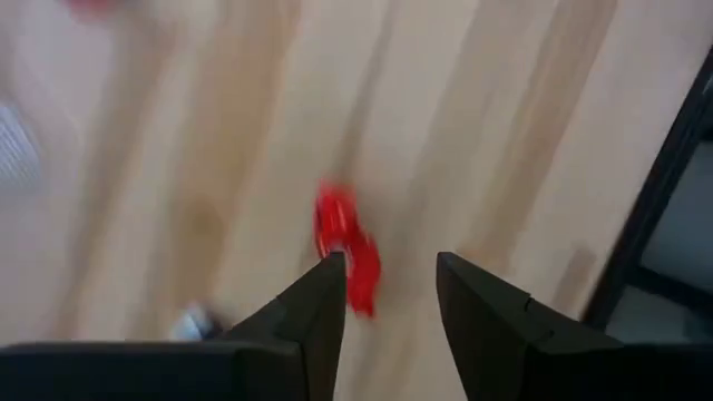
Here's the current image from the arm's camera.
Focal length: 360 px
**fingertips to the red candy at (340, 234), forward component along the tool axis only? Reply in plain English.**
0.083 m in the pointing direction.

**Is the red candy at (340, 234) on the gripper's right or left side? Reply in plain English.**
It's left for the red candy at (340, 234).

